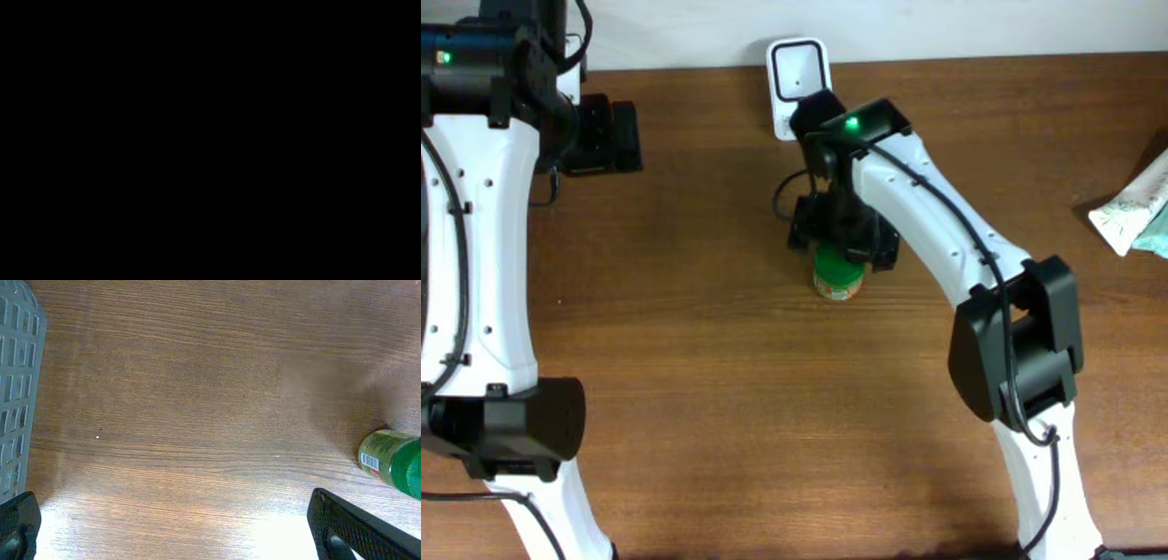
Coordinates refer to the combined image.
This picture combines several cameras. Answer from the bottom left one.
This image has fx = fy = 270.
How far past the fingertips, in the pointing direction, is the jar at (402, 463)?
[A] 581mm [B] 305mm [C] 160mm [D] 1108mm
[C] 160mm
What lateral offset separates the jar at (402, 463) from the gripper's fingertips?
[A] right 238mm [B] left 238mm
[A] right 238mm
